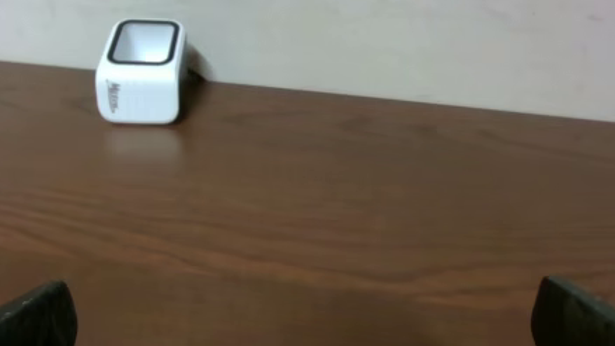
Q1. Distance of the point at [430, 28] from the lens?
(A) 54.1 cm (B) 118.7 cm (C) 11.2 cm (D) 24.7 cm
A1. A

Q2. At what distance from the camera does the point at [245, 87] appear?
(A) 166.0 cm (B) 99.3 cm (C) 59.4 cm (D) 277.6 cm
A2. C

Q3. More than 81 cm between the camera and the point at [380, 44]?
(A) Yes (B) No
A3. B

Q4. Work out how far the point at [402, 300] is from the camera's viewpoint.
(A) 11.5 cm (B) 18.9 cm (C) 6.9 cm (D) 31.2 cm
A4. D

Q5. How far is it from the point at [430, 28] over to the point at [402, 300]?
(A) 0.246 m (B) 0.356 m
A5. B

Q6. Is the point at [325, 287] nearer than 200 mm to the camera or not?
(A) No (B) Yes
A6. A

